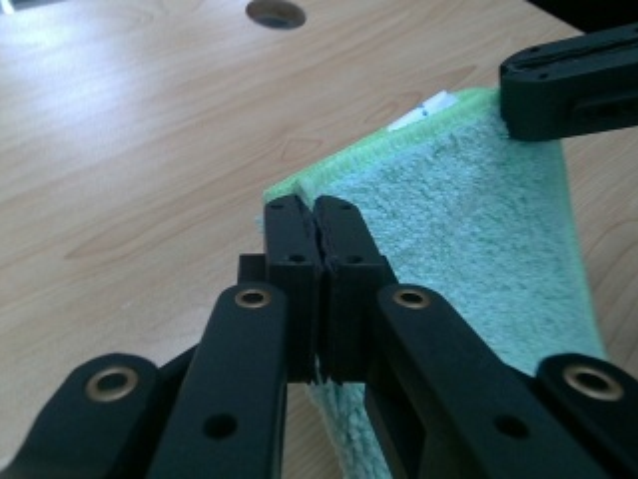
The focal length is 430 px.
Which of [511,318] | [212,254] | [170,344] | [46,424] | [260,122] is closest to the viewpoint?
[46,424]

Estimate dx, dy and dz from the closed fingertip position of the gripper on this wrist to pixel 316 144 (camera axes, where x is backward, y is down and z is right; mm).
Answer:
(-153, -60, -2)

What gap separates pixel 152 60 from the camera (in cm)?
28.1

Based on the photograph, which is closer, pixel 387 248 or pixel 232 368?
pixel 232 368

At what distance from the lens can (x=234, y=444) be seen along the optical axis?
0.046m

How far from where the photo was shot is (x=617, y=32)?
146 mm

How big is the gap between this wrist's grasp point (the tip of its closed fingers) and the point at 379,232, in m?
0.016

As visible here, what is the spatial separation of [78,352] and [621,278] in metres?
0.277

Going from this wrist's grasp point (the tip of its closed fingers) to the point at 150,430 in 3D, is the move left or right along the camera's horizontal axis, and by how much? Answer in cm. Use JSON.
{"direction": "left", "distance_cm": 2.2}

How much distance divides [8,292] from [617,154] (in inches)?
14.99

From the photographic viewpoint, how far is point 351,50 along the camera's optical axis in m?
0.334

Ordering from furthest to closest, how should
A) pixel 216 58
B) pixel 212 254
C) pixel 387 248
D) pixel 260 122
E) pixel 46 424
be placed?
pixel 216 58 → pixel 260 122 → pixel 212 254 → pixel 387 248 → pixel 46 424

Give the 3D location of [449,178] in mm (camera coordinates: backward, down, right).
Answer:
(-128, -17, 37)

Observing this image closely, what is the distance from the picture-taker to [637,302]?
24.4cm

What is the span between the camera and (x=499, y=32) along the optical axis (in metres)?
0.400

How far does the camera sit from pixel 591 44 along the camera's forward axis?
141mm

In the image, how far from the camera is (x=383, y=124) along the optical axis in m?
0.289

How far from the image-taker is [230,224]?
218 millimetres

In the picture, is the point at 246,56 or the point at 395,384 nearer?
the point at 395,384

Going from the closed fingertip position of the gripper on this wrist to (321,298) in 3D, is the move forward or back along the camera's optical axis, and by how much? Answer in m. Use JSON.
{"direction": "back", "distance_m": 0.026}

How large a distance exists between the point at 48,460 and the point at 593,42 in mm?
172

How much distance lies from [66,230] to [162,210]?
46mm

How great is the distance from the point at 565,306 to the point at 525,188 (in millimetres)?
46

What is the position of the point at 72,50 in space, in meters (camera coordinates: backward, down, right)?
(-0.271, -0.125, -0.163)

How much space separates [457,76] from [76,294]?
30.5 centimetres

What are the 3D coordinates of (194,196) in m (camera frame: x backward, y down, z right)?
(-0.223, -0.023, -0.066)

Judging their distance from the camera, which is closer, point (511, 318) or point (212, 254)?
point (511, 318)
